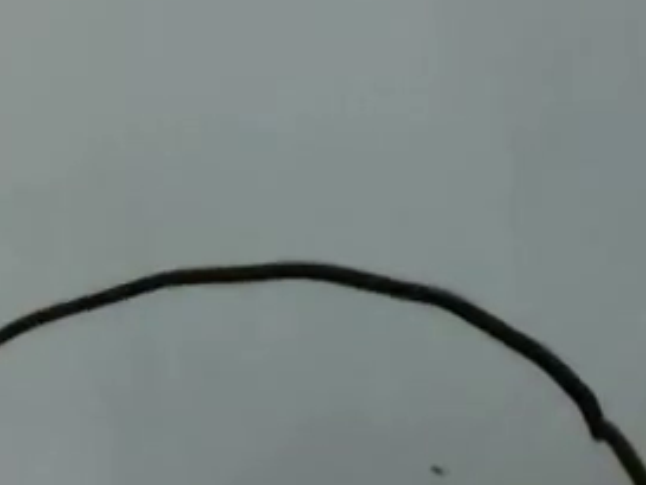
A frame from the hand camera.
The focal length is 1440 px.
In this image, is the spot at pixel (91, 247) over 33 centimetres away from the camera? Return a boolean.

False

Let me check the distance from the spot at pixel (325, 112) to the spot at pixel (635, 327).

4.1 centimetres.

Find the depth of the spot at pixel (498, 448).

14.8 centimetres.

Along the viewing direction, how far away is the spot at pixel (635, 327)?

14.6 centimetres.

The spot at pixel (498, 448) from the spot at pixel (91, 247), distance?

5.3 centimetres.

